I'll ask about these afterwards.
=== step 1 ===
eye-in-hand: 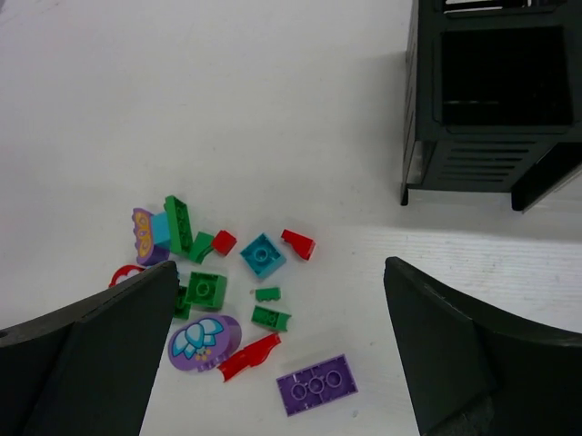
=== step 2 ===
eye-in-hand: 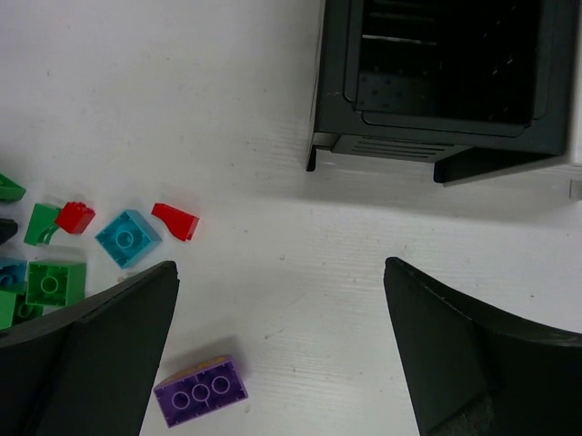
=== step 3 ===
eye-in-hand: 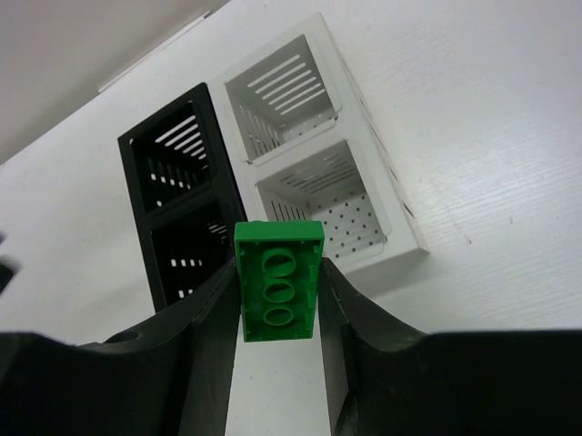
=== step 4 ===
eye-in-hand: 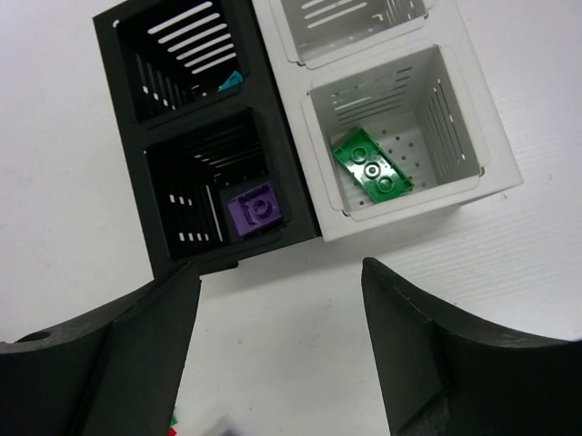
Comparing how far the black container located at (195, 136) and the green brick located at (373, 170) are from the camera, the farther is the green brick.
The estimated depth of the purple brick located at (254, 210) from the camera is 30 centimetres.
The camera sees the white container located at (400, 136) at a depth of 30 centimetres.
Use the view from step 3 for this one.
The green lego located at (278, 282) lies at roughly 14 centimetres from the camera.
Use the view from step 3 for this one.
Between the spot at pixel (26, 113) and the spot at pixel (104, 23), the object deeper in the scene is the spot at pixel (26, 113).
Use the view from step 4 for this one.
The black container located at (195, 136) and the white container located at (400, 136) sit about 17 centimetres from each other.
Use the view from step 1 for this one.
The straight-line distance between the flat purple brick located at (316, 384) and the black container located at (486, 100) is 29 centimetres.
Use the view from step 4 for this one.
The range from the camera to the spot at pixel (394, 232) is 32 centimetres.
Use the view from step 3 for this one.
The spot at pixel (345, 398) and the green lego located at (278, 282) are 7 centimetres apart.
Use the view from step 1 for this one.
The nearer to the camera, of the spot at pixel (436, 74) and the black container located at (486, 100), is the spot at pixel (436, 74).
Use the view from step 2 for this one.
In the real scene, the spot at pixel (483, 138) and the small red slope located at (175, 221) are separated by 21 centimetres, point to point.
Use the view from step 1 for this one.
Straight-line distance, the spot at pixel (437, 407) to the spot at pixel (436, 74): 22 centimetres.
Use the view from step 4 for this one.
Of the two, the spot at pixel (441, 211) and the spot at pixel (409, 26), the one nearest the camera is the spot at pixel (409, 26).
